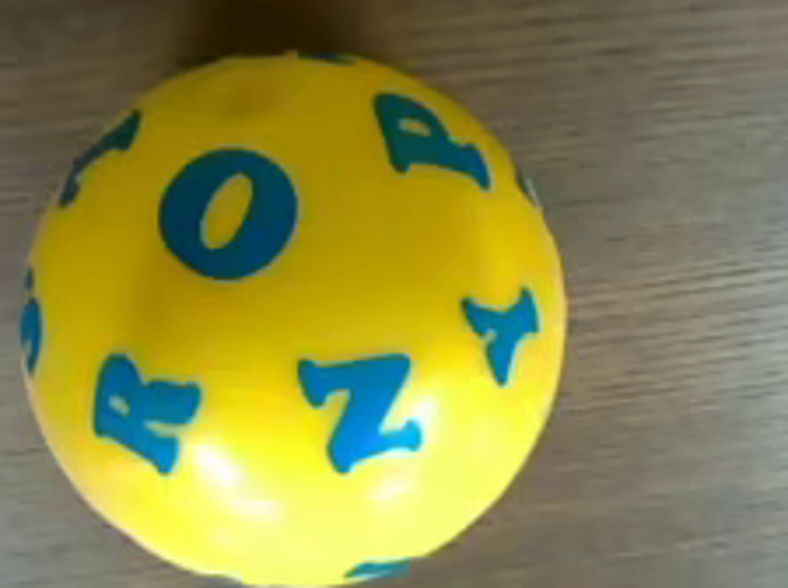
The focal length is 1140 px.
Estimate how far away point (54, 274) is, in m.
0.125
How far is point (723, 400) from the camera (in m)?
0.201
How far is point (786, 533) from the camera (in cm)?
21.4
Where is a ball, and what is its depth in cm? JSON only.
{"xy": [299, 295], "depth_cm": 11.6}
